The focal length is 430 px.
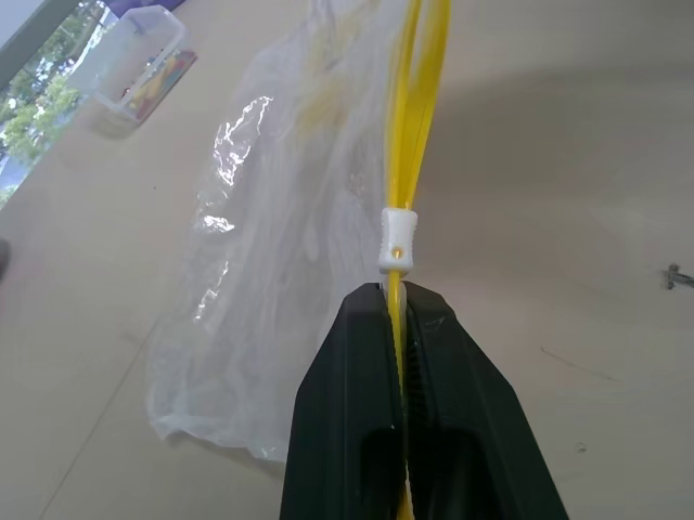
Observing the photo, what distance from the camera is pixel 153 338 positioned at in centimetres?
19.5

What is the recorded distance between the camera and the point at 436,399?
0.205 feet

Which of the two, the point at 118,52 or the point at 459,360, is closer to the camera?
the point at 459,360

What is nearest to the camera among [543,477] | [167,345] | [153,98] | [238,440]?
[543,477]

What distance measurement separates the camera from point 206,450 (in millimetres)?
146

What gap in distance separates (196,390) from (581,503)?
0.429 feet

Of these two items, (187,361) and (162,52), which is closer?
(187,361)

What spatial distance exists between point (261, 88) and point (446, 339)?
223 millimetres

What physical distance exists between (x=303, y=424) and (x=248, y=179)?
0.572ft

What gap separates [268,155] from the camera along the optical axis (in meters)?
0.21

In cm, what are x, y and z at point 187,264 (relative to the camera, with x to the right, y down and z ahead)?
(-7.8, 0.2, 21.0)

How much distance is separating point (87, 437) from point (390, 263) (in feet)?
0.58

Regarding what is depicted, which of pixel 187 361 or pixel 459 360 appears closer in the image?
pixel 459 360

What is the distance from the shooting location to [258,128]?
0.23 metres

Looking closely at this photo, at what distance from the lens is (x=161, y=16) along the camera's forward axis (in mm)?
383

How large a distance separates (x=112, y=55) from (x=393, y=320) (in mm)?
435

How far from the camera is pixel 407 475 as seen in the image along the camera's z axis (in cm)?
6.8

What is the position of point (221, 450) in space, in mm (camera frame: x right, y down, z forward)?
(-41, 64, 143)

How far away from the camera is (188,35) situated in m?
0.36

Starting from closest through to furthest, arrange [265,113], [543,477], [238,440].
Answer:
[543,477] < [238,440] < [265,113]

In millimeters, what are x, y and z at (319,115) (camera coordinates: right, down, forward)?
(-12, -70, 202)

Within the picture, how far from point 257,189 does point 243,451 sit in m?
0.12

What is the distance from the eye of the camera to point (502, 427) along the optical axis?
0.06 metres
